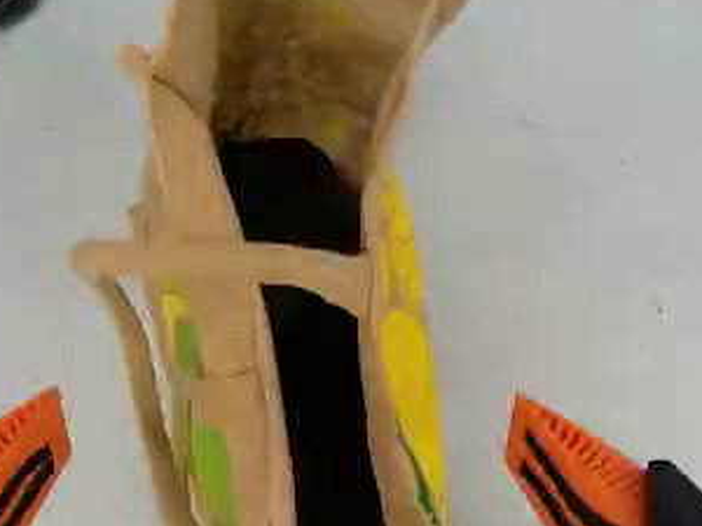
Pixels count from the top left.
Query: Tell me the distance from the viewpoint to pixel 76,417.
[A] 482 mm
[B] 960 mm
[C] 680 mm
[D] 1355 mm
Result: [A]
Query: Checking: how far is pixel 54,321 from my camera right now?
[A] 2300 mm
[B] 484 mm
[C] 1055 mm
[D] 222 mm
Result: [B]
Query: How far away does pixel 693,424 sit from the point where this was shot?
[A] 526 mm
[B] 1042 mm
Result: [A]
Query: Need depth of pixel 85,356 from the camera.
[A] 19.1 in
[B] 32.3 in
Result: [A]
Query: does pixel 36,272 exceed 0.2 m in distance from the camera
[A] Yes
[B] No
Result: [A]
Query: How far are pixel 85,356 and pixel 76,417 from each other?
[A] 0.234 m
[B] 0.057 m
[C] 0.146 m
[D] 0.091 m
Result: [B]
